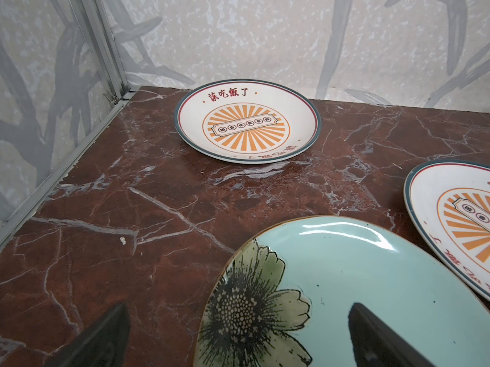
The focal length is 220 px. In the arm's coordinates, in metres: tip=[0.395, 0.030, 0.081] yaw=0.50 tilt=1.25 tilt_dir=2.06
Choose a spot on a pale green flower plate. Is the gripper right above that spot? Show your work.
Pale green flower plate: pixel (273, 336)
Spot straight below the gripper: (239, 346)
Offset right in the image ≈ 0.024 m
Offset up in the image ≈ 0.006 m
Image right, in the arm's axes = (cos(yaw), sin(yaw)) = (cos(0.50), sin(0.50)) = (0.878, 0.479)
Image up, in the arm's axes = (-sin(yaw), cos(yaw)) = (-0.479, 0.878)
Move = offset right × image right + offset up × image up = 0.024 × (0.878, 0.479) + 0.006 × (-0.479, 0.878) = (0.018, 0.017) m
Target = tip + move = (0.395, 0.030) + (0.018, 0.017) = (0.413, 0.047) m
Length of the move = √(0.018² + 0.017²) = 0.025 m
Lined up (within 0.02 m)? 0.025 ≥ 0.02, so no
